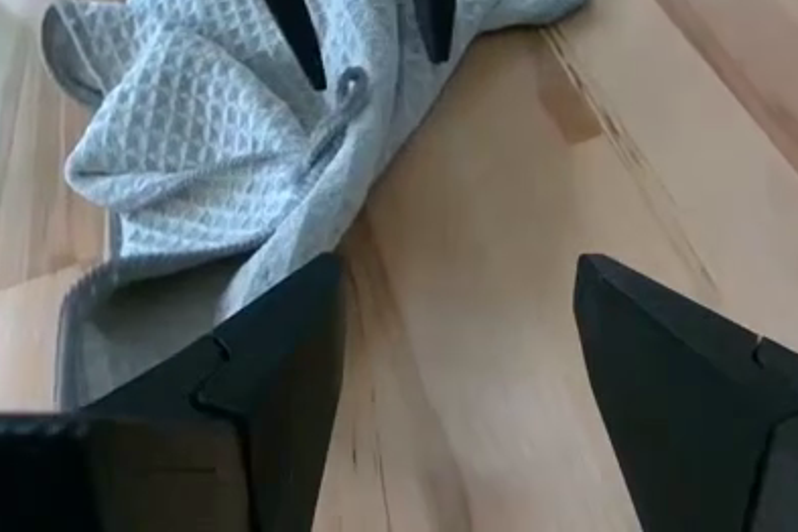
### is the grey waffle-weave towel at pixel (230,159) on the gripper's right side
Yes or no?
no

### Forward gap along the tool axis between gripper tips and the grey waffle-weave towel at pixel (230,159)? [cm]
About 11.9 cm, forward only.

